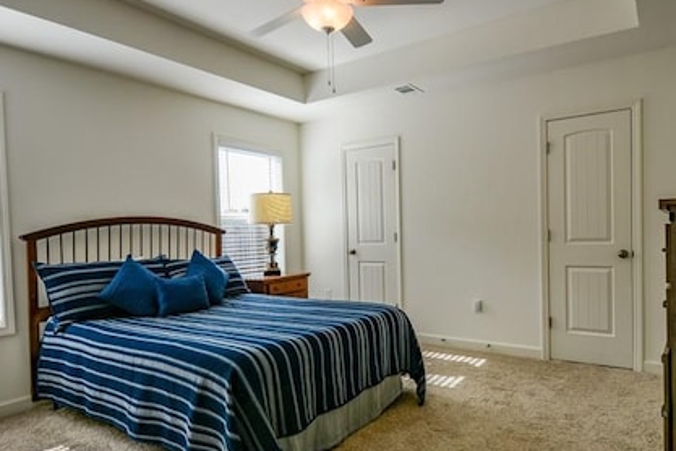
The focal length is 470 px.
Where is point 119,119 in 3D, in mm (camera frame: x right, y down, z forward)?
(-1759, -848, 3856)

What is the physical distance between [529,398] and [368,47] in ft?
10.1

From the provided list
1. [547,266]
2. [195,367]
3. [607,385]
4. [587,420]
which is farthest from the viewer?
[547,266]

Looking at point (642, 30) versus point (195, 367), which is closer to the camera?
point (195, 367)

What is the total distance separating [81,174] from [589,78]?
4.03 m

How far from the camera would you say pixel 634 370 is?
359 centimetres

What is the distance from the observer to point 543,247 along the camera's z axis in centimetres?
400

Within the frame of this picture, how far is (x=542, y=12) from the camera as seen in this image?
345 cm

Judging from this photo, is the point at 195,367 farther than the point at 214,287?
No

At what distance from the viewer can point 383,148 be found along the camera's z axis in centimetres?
494

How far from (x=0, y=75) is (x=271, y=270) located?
8.65ft

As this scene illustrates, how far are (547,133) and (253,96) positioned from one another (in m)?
2.64

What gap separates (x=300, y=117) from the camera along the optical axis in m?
5.31

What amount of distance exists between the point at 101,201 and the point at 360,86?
7.97ft

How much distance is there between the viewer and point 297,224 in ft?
18.4

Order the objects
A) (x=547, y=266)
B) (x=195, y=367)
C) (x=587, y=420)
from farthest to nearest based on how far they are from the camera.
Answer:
(x=547, y=266), (x=587, y=420), (x=195, y=367)

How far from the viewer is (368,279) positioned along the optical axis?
5.09 metres

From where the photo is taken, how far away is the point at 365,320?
2835 millimetres

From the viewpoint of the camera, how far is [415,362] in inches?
122

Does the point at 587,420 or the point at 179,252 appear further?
the point at 179,252

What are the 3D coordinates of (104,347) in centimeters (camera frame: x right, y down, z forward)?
(-132, 69, 265)

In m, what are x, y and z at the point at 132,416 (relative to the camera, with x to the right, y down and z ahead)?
(-1.07, 1.00, 2.44)

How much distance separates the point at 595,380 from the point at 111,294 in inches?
138
